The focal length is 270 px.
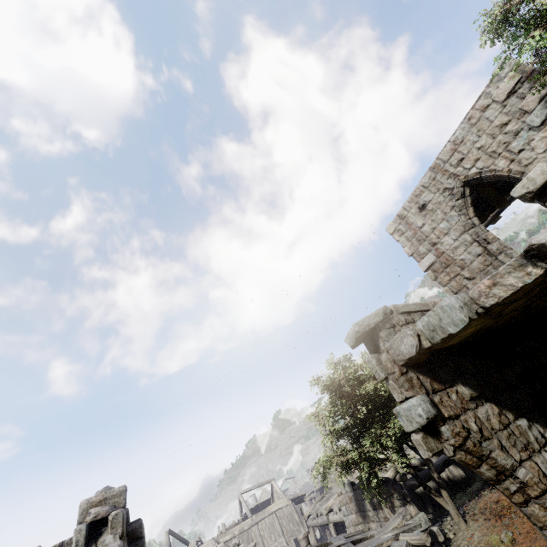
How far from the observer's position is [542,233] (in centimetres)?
355

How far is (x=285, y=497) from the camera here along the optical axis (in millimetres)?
33750

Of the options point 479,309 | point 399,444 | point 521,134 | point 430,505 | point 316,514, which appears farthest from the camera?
point 316,514

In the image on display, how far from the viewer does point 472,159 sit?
8516 mm

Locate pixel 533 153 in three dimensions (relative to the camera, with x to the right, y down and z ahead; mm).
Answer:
(6888, -3178, 7238)

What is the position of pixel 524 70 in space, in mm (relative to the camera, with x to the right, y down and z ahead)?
(6671, -5398, 7273)

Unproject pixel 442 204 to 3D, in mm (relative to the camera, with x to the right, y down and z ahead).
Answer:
(5820, -2372, 9430)

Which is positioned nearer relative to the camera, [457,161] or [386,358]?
[386,358]

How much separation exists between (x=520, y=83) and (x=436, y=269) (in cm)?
560

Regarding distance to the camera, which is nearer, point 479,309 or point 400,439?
point 479,309

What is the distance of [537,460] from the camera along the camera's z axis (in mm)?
4156

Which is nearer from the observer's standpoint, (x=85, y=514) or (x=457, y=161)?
(x=85, y=514)

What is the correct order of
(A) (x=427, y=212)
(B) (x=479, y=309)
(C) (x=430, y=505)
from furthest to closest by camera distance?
(C) (x=430, y=505)
(A) (x=427, y=212)
(B) (x=479, y=309)

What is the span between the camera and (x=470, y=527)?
9.97 metres

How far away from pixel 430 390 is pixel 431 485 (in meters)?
19.6

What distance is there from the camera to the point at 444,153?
364 inches

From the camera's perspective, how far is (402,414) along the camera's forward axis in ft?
14.3

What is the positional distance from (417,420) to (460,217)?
24.1ft

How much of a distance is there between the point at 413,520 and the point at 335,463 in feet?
11.0

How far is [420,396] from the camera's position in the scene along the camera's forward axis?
430cm

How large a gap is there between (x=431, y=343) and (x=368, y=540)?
842cm

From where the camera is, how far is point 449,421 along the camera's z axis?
4.19m

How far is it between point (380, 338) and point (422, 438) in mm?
1595
